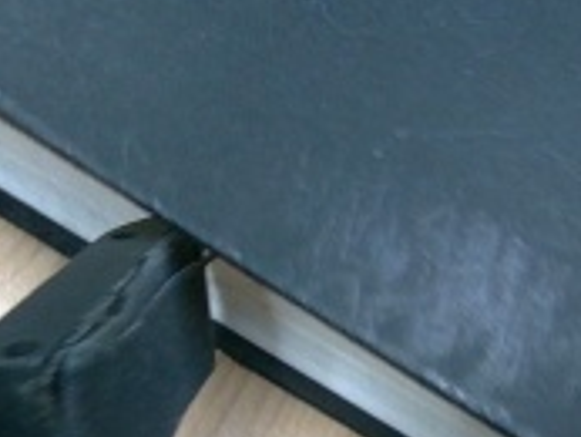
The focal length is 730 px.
Prompt: Tell me the distance from the viewpoint to the book at (451, 82).
A: 4 in
B: 14 in
C: 6 in
D: 9 in
Response: A

Prompt: Tell me the distance from the viewpoint to pixel (99, 260).
A: 3 in
B: 7 in
Response: A

Prompt: Tell me the distance from the viewpoint to pixel (434, 58).
A: 4 in
B: 7 in
Response: A

Prompt: Tell me the distance from the viewpoint to pixel (142, 337). Measure in inches.
Response: 3 in.

Prompt: Tell me the distance from the viewpoint to pixel (532, 126).
A: 7 in
B: 4 in
C: 19 in
D: 11 in
Response: B

Prompt: Tell me the distance from the viewpoint to pixel (186, 213).
A: 3 in
B: 6 in
C: 2 in
Response: A

Prompt: Estimate how far from the lens pixel (62, 260) is.
A: 5 in
B: 12 in
C: 7 in
Response: A

